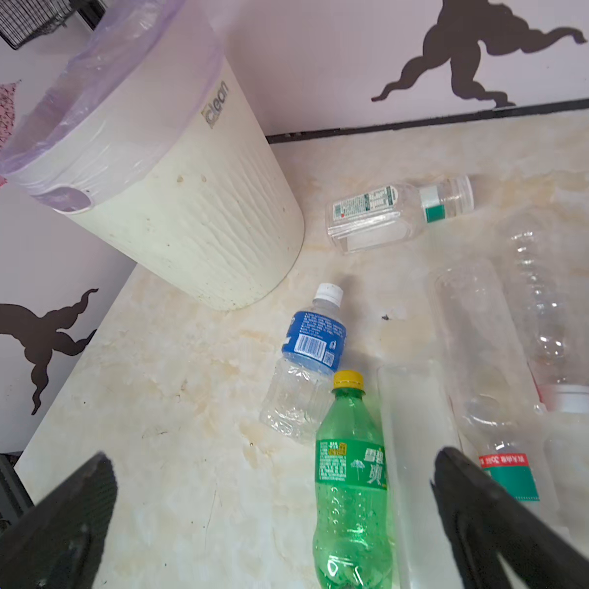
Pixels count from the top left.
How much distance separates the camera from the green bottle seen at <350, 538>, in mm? 251 millimeters.
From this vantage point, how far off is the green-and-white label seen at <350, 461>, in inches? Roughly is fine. 11 inches.
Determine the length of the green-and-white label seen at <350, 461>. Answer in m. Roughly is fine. 0.06 meters or so.
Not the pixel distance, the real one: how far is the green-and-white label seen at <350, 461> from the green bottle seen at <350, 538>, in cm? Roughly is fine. ~5 centimeters
